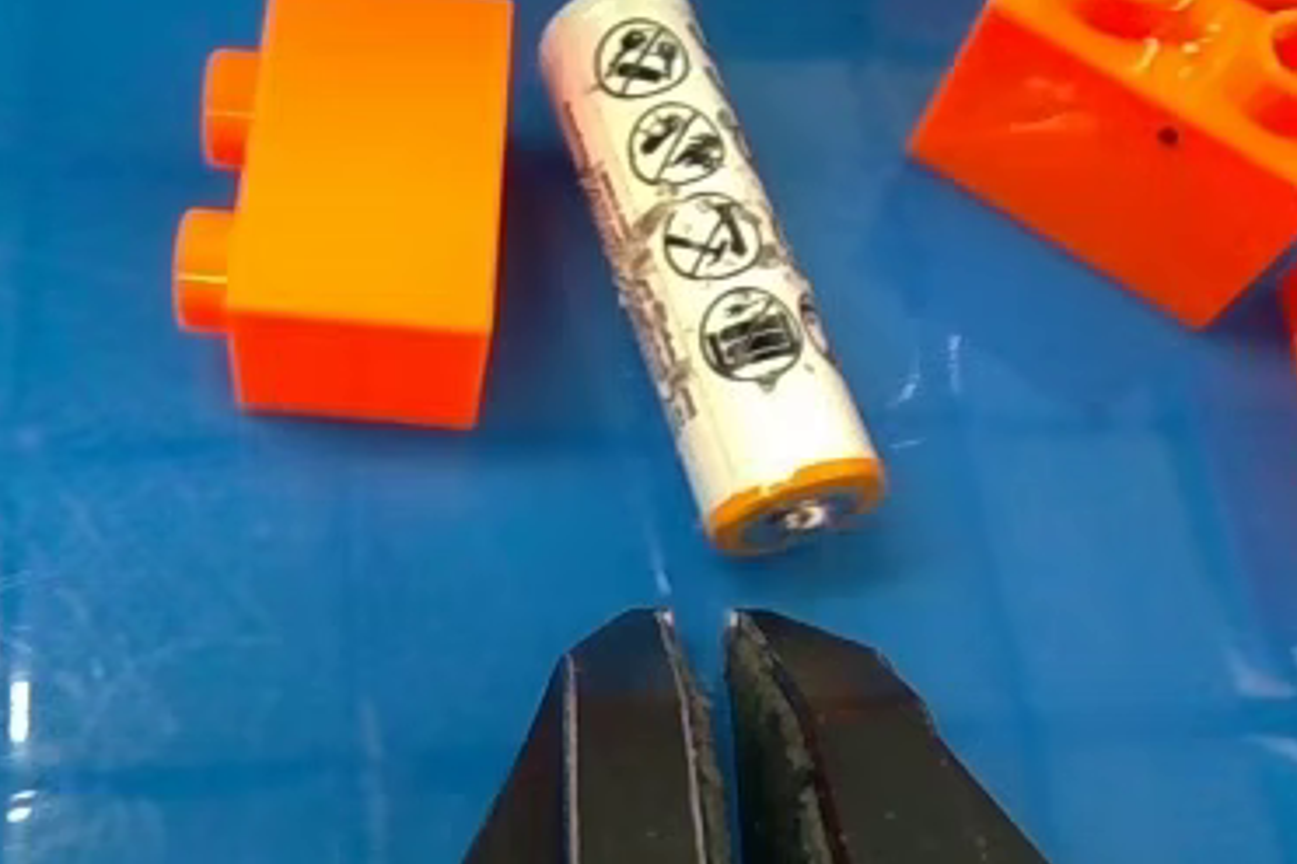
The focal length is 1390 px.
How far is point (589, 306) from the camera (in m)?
0.129
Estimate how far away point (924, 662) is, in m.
0.119
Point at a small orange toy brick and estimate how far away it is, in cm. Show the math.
Location: (372, 243)
Endpoints: (236, 191), (501, 213)
Apparent size = √((501 - 236)² + (213 - 191)²) = 266 px
Real size ≈ 2.1 cm
Distance = focal length · real size / apparent size = 1390 · 2.1 / 266 = 11.0 cm
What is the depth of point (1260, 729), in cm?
12.0
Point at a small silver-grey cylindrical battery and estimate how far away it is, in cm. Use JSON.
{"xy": [707, 260], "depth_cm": 11.8}
